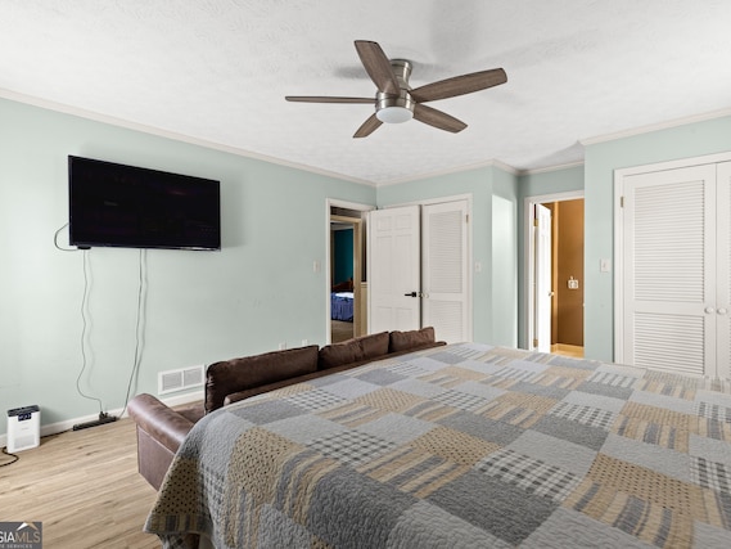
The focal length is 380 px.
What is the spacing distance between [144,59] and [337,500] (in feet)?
8.23

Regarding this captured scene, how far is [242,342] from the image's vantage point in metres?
3.86

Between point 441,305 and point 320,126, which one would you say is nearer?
point 320,126

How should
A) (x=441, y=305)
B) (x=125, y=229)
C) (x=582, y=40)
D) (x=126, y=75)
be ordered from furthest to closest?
(x=441, y=305), (x=125, y=229), (x=126, y=75), (x=582, y=40)

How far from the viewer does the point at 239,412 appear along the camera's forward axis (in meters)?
1.38

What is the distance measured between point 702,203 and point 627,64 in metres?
1.49

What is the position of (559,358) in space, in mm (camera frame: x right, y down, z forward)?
(1114, 479, 2149)

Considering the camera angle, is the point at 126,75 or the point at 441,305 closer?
the point at 126,75

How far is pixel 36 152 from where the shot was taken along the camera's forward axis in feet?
8.92

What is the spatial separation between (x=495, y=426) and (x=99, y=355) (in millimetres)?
3075

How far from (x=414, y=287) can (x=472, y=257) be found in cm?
83

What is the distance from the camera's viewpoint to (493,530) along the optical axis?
2.51 ft

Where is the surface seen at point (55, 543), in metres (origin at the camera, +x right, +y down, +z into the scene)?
(-1.36, 1.18, 1.68)

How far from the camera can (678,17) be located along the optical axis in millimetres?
1779

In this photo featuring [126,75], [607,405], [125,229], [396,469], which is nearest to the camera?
[396,469]

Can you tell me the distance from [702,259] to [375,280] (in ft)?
11.1

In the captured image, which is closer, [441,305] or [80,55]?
[80,55]

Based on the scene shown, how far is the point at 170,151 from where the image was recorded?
337 cm

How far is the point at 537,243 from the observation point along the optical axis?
4.72 metres

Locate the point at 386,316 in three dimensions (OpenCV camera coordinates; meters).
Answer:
(0.28, 0.57, 5.08)

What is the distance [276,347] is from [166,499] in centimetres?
293

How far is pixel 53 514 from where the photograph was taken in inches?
73.8

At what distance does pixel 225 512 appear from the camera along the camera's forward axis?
3.82ft
